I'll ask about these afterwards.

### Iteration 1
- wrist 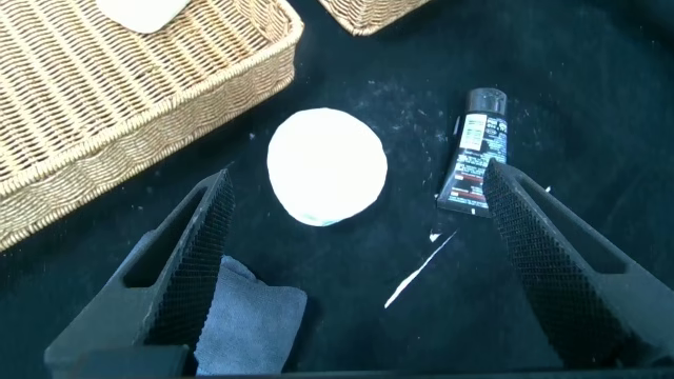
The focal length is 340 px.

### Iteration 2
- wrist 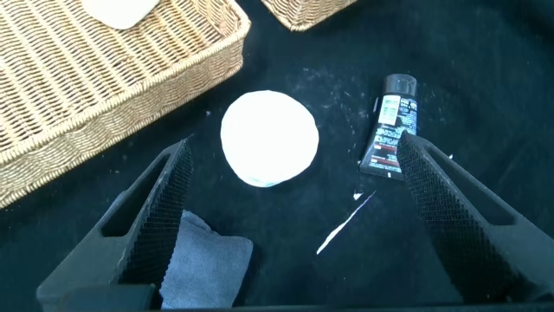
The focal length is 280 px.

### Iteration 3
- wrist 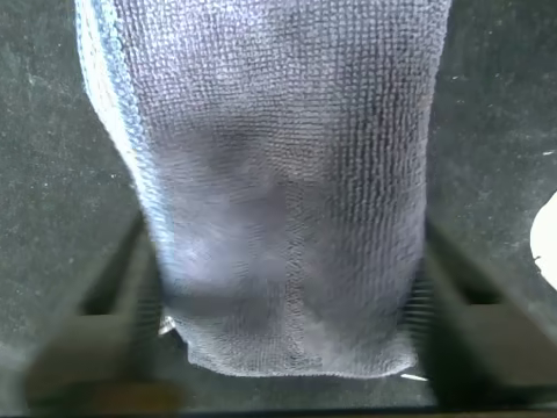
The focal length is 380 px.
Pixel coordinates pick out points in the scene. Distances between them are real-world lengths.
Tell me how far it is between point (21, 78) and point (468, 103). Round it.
5 in.
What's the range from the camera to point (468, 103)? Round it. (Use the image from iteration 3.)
5 in.
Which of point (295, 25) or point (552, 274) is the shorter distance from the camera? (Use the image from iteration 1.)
Point (552, 274).
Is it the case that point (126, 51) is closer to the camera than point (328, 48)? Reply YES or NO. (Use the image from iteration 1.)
YES.
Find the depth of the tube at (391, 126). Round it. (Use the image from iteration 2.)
13 in.
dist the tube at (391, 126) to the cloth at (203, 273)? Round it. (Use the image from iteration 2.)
10 in.
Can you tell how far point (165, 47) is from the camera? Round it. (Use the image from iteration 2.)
13 in.
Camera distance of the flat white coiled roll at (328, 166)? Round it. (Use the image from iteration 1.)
11 in.
